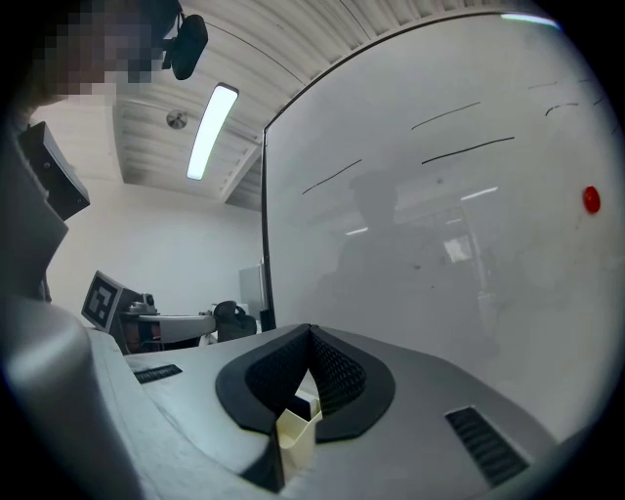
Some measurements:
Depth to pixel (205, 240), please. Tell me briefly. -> 2.480 meters from the camera.
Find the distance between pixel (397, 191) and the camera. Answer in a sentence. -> It's about 0.192 meters away.
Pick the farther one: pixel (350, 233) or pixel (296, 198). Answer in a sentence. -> It would be pixel (296, 198).
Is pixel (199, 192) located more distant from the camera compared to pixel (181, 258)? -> Yes.
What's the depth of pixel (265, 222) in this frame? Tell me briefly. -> Looks like 0.409 meters.
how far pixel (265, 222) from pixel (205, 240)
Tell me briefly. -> About 2.819 meters.
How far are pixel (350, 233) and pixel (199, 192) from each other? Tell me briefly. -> Just about 3.439 meters.
